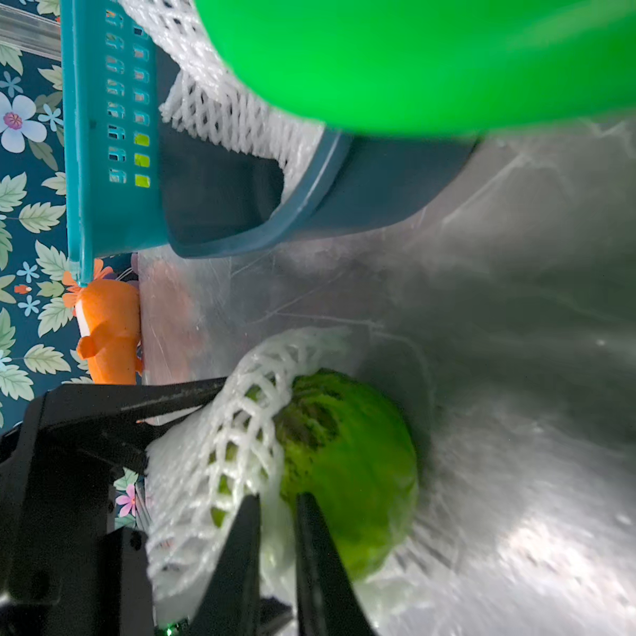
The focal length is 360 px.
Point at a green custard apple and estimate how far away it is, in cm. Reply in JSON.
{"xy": [353, 467], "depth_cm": 10.6}
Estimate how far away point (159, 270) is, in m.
0.482
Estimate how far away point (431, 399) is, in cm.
13.3
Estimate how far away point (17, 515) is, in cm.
11.4
